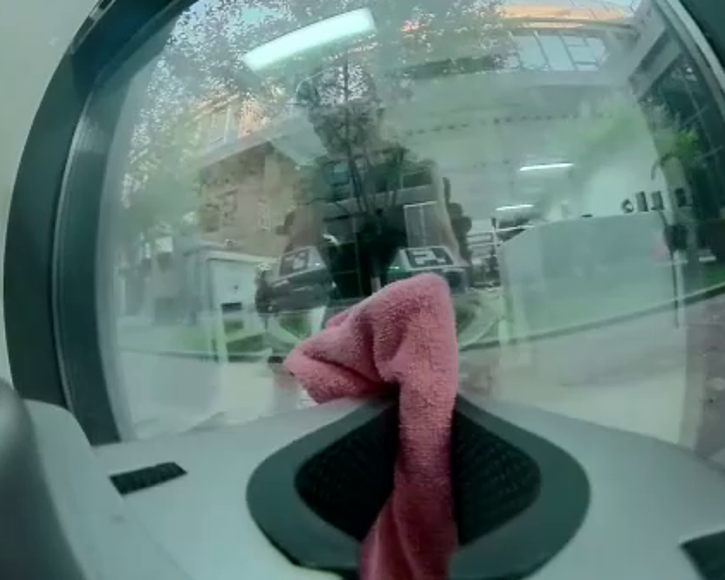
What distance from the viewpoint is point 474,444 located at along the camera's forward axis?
3.01 inches

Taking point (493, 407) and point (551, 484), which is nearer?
point (551, 484)

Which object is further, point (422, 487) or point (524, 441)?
point (422, 487)

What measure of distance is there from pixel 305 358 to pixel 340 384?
21 mm

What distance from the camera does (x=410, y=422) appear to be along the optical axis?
0.301ft

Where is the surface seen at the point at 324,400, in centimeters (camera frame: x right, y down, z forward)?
(-1.8, 4.9, 11.6)

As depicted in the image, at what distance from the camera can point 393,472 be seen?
10.0cm

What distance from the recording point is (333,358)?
0.377 ft

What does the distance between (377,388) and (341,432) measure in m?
0.034

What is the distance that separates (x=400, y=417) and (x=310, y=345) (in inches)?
2.02

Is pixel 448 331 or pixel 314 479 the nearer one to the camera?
pixel 314 479

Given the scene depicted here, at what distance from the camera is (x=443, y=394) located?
0.290 feet

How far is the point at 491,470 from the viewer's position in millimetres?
66

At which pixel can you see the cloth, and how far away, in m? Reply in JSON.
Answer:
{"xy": [410, 412], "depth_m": 0.092}

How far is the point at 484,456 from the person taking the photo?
0.231 feet

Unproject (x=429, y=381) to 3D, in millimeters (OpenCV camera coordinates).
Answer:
(23, 34, 91)

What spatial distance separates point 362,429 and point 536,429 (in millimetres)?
54

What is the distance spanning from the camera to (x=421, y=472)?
9.1cm
